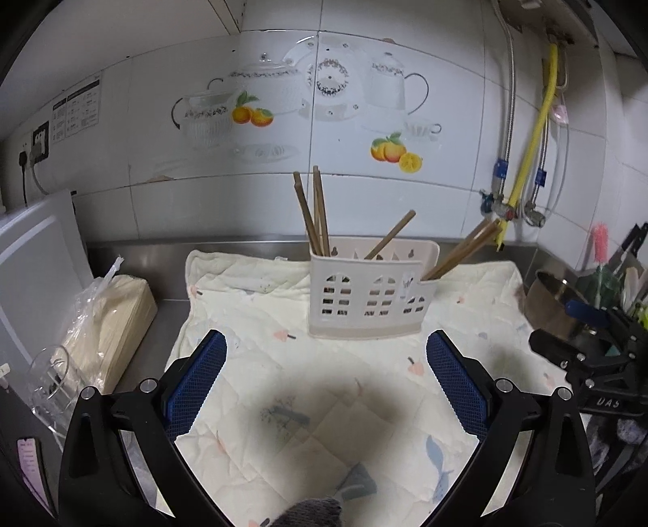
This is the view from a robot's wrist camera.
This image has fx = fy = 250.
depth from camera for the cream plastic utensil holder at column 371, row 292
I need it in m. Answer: Approximately 0.332 m.
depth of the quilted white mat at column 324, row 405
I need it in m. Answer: 0.269 m from the camera.
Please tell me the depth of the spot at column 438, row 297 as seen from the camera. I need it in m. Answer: It's roughly 0.472 m from the lens.
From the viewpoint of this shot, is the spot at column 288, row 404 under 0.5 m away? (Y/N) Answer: Y.
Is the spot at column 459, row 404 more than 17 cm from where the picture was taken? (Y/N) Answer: N.
